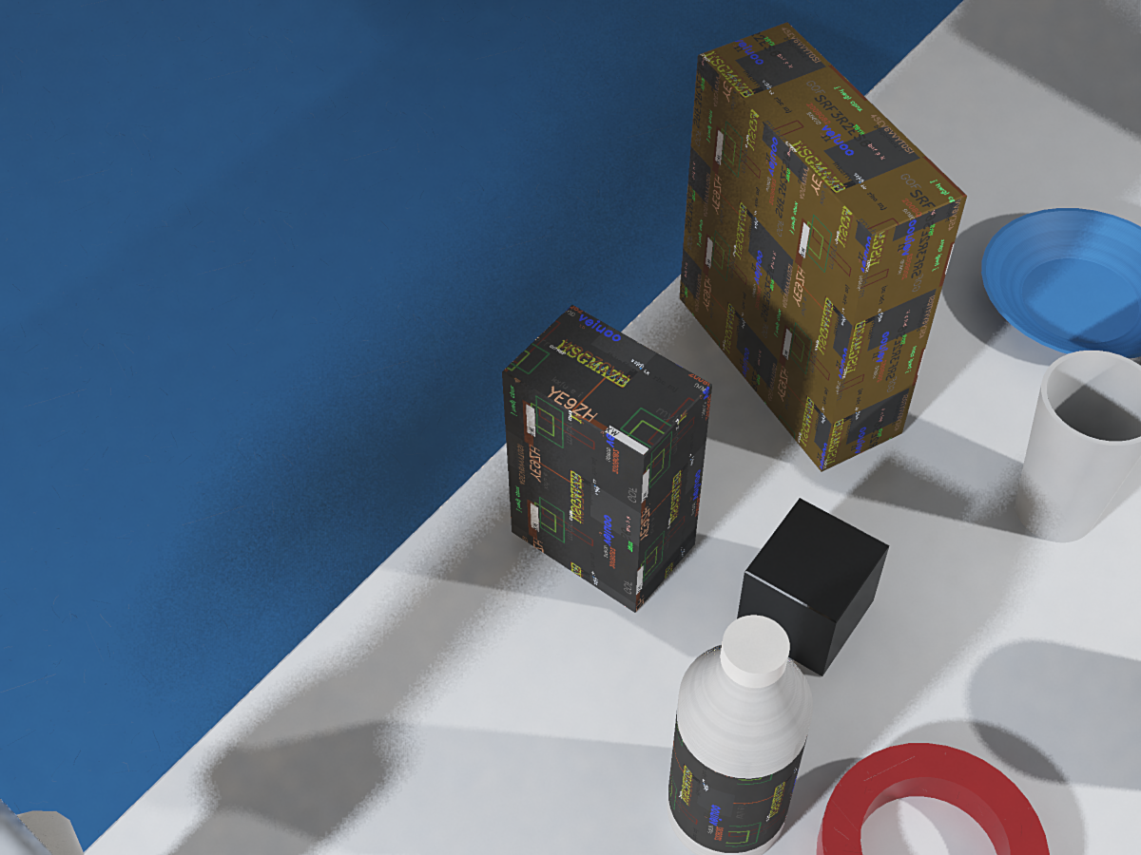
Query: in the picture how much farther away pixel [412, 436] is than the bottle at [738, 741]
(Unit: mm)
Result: Roughly 1124mm
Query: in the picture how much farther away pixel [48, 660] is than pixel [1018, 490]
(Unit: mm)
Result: Roughly 712mm
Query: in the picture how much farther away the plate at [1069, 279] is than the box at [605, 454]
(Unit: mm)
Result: Roughly 256mm
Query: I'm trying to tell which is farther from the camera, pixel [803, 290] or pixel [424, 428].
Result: Pixel [424, 428]
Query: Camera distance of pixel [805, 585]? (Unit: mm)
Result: Roughly 834mm
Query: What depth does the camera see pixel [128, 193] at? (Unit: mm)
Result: Roughly 2084mm
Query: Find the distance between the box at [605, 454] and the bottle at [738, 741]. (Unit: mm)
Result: Roughly 172mm
